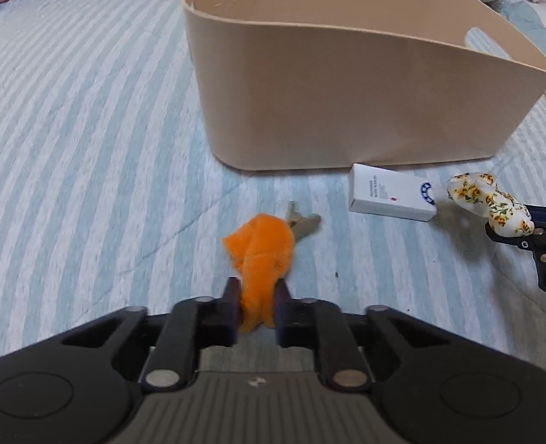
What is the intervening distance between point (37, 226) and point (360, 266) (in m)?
0.217

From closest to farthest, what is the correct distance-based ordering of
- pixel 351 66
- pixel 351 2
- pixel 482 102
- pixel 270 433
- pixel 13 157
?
pixel 270 433 → pixel 351 66 → pixel 482 102 → pixel 13 157 → pixel 351 2

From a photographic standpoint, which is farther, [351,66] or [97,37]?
[97,37]

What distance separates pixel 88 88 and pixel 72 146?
76 mm

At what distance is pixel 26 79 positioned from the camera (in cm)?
25.1

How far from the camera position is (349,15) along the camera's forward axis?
0.944 feet

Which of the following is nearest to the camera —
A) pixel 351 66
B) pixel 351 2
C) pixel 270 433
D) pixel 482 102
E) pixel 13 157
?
pixel 270 433

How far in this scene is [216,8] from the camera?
9.98 inches

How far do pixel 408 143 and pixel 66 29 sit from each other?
0.439m

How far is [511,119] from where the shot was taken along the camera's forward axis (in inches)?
7.67

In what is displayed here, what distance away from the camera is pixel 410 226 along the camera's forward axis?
0.678 feet

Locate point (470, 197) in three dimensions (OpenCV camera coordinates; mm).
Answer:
(114, -13, 158)

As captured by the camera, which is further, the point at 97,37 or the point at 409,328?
the point at 97,37

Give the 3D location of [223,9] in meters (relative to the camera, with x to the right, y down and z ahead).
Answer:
(-0.046, -0.207, 0.259)

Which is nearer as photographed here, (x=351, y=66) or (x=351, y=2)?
(x=351, y=66)

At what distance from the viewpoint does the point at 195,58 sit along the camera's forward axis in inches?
5.78

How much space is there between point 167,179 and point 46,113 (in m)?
0.155

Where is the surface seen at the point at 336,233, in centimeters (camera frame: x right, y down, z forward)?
(4.0, 0.7, 20.0)

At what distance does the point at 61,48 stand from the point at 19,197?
0.743 ft

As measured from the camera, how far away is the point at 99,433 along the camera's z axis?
1.60 inches

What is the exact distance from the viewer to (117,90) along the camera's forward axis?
247mm

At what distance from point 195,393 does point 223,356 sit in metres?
0.107

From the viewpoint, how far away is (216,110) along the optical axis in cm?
17.0
